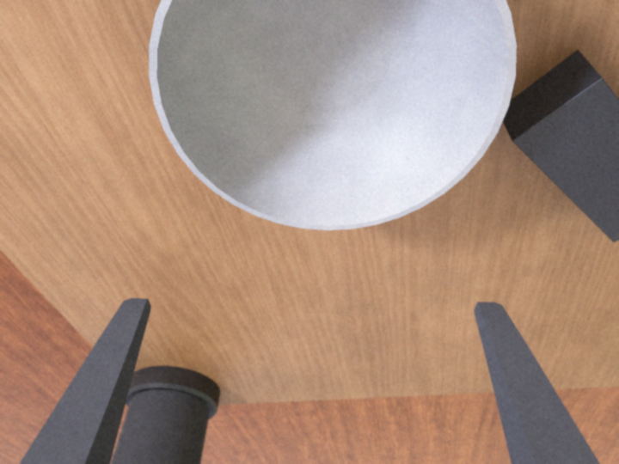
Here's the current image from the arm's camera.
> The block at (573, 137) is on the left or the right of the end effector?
Right
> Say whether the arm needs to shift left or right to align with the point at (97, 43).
Left
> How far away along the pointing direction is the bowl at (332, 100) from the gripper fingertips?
Roughly 5.0 inches
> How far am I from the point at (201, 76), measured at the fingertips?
Roughly 4.8 inches
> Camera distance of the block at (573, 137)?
Roughly 8.3 inches
